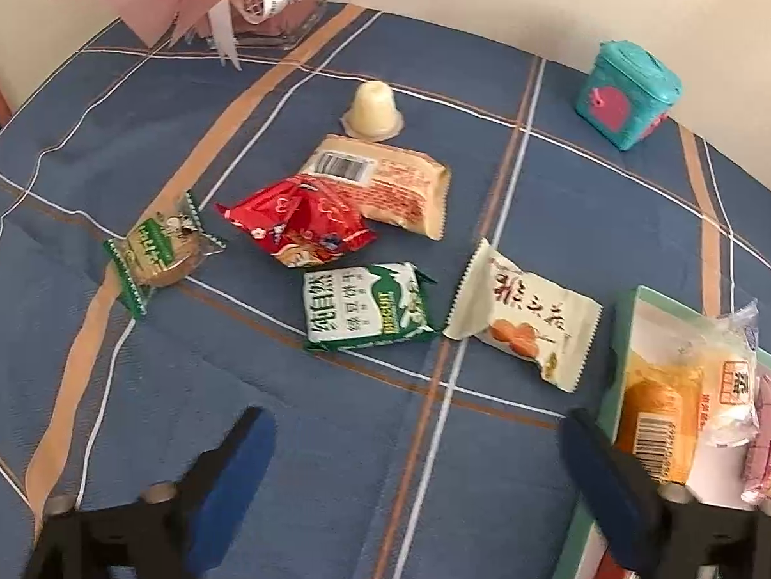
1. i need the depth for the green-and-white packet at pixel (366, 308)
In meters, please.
0.20 m.
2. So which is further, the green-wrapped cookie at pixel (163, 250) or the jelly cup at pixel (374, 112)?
The jelly cup.
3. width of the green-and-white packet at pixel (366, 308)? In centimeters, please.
4 cm.
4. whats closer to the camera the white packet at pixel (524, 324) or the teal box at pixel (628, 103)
The white packet.
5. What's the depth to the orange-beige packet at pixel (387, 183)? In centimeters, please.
23 cm.
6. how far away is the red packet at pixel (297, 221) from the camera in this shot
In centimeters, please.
20 cm.
